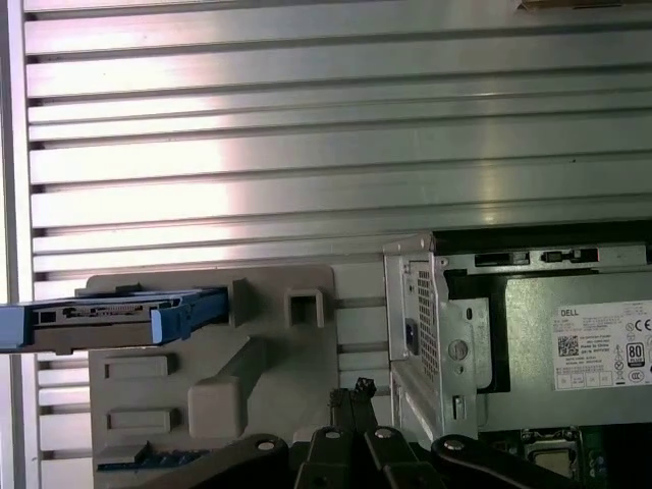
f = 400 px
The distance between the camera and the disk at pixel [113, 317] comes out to 20.6 cm.
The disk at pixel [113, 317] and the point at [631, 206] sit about 42.4 cm from each other.
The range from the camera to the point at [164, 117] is 36.4 cm.
